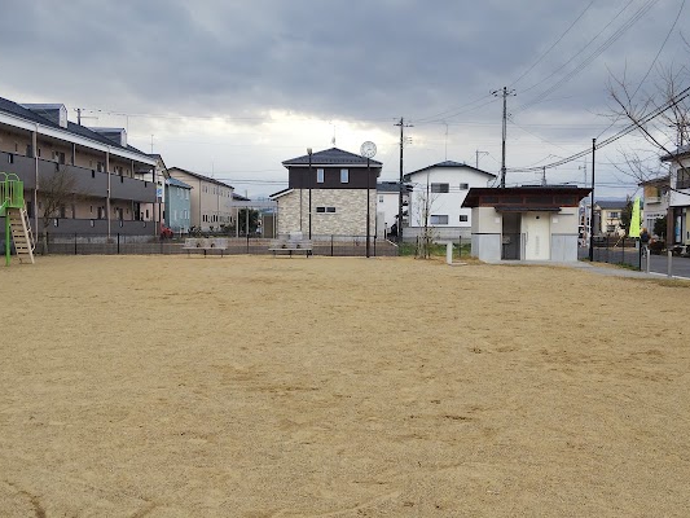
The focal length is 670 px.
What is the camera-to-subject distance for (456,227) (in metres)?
56.5

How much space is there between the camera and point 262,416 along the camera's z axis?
574 cm

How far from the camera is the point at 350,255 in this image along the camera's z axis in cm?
3355

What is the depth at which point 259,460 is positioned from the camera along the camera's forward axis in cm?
465

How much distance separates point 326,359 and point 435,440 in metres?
3.24

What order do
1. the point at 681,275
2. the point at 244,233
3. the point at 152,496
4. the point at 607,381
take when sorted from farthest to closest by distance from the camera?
the point at 244,233
the point at 681,275
the point at 607,381
the point at 152,496

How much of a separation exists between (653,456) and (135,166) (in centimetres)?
4982

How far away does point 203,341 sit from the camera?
30.7 feet

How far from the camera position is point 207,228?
260 feet

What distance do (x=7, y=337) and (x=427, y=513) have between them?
25.7 ft

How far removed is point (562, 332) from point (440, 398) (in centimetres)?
456

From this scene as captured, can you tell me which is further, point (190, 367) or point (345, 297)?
point (345, 297)

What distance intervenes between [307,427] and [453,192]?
5322 centimetres

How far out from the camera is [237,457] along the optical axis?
471 centimetres

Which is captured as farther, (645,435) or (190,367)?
(190,367)

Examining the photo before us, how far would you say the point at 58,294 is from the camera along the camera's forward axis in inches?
591

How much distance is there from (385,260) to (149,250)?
529 inches

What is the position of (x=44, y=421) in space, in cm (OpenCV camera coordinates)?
(-245, 133, 559)

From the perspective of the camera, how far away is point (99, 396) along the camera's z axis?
6.37 meters

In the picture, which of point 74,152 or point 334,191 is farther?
point 334,191

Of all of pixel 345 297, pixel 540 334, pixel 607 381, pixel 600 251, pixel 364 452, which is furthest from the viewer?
pixel 600 251

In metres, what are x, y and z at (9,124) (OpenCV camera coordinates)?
(-15.48, -6.20, 31.71)

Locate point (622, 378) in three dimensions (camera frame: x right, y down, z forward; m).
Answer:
(3.00, 1.30, 7.11)
